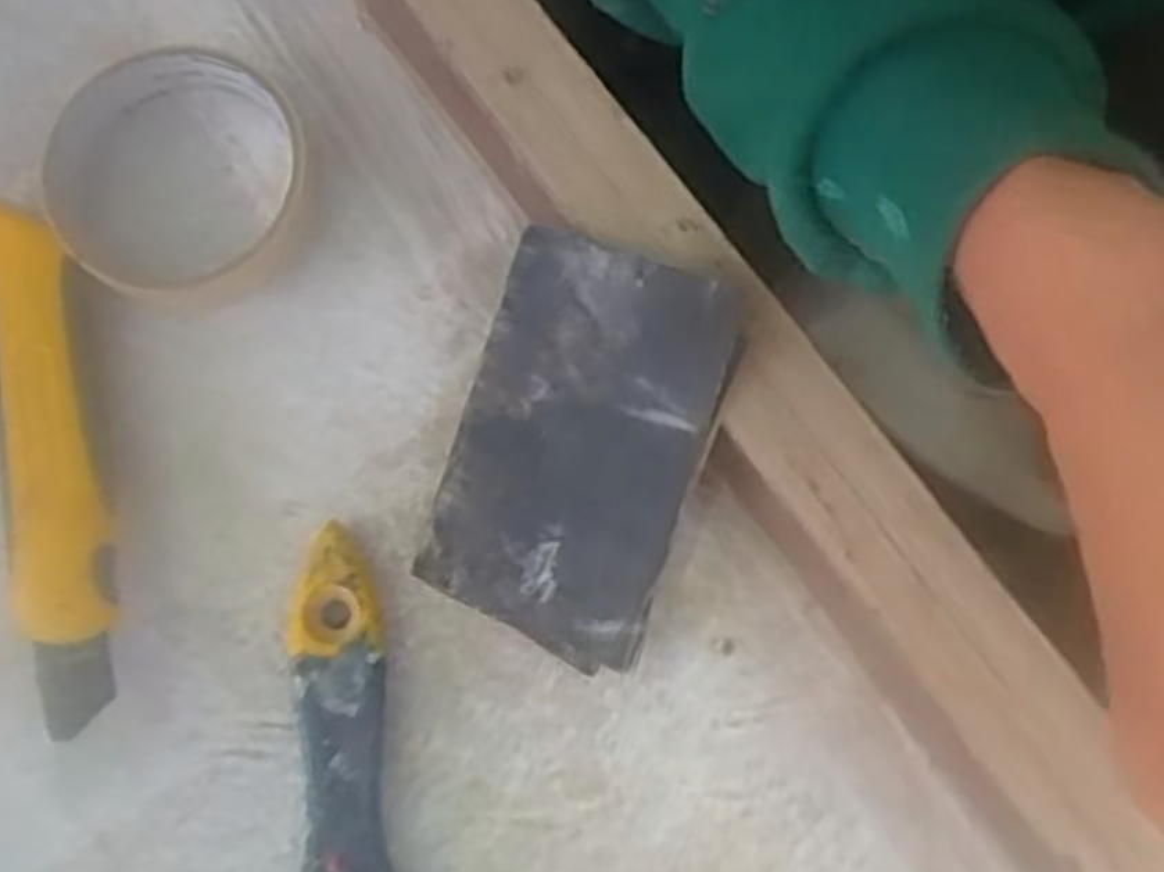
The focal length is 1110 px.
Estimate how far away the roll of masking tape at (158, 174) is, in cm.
36.8
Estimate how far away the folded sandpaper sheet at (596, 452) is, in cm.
32.2
